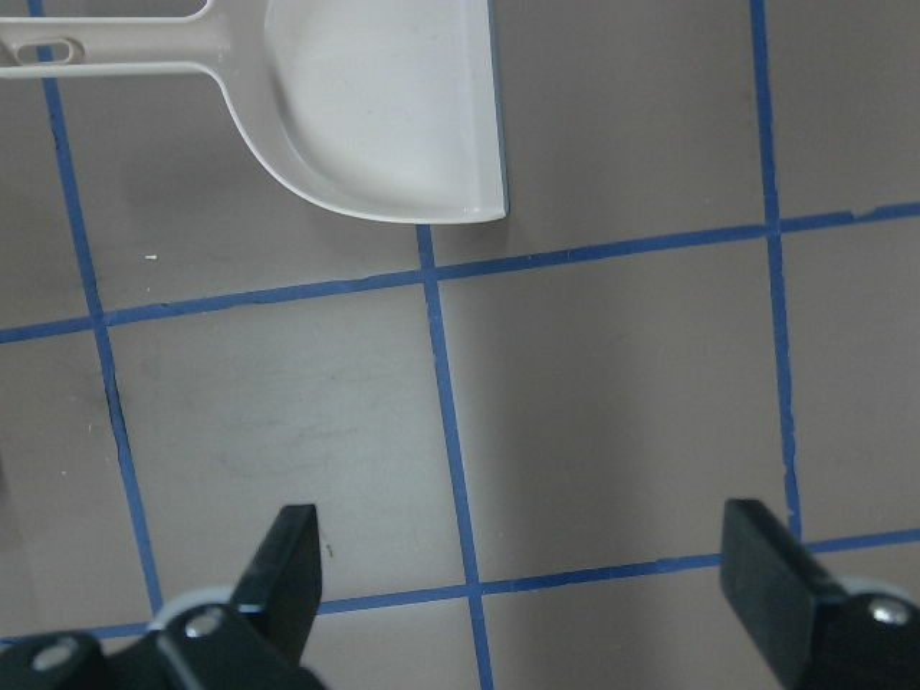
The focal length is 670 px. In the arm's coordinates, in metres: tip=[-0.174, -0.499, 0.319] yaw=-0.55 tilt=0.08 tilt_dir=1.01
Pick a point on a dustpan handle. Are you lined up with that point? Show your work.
Dustpan handle: pixel (107, 46)
Where the gripper would land: (498, 341)
Gap right in the picture ~ -0.225 m
Gap up in the picture ~ 0.182 m
Picture right, in the arm's axes = (cos(yaw), sin(yaw)) = (cos(-0.55), sin(-0.55)) = (0.853, -0.523)
Picture up, in the arm's axes = (-sin(yaw), cos(yaw)) = (0.523, 0.853)
Move = gap right * picture right + gap up * picture up = -0.225 * (0.853, -0.523) + 0.182 * (0.523, 0.853) = (-0.097, 0.273) m
Goal = tip + move = (-0.174, -0.499) + (-0.097, 0.273) = (-0.271, -0.226) m
Distance to move = sqrt((-0.097)**2 + 0.273**2) = 0.290 m
Lined up (within 0.02 m)? 0.290 >= 0.02, so no
